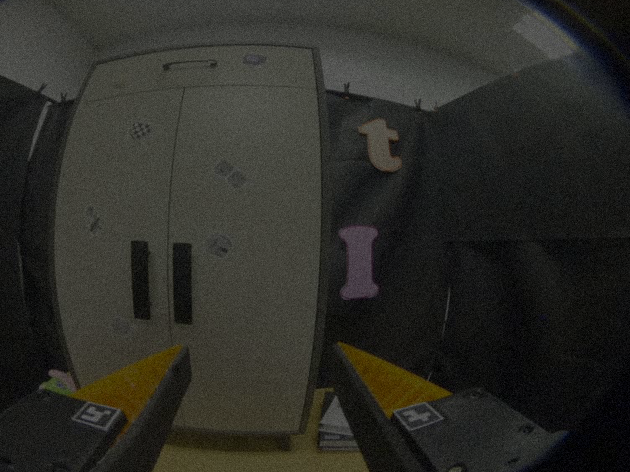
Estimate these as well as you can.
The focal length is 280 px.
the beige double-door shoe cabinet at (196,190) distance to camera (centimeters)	40.2
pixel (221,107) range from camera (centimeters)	41.6
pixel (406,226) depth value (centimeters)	110.5
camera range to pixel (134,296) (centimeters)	34.8
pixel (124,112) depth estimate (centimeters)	37.1
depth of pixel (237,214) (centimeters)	41.5
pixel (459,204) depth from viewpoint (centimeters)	107.2
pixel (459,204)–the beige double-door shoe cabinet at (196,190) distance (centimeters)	107.9
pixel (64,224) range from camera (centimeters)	33.7
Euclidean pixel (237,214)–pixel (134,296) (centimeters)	22.9
